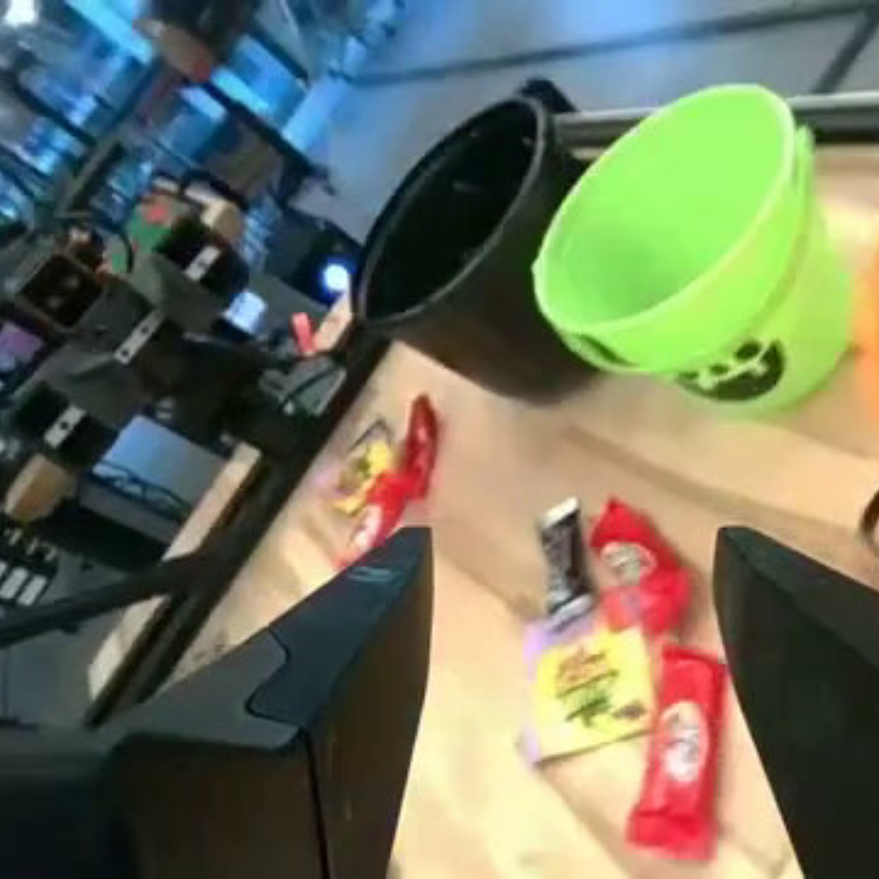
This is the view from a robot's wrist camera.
**Question:** Coming at the red candy bar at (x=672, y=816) from the side opposite the gripper: is that from the left or right in the image?
**Answer:** Right

**Question:** If the photo were mistakenly rotated 180 degrees and then flipped left-to-right, which side of centre would the yellow packet at (x=589, y=682) be on, left or right?
**Answer:** Right

**Question:** Was the camera aimed too far left to have the red candy bar centred?
**Answer:** Yes

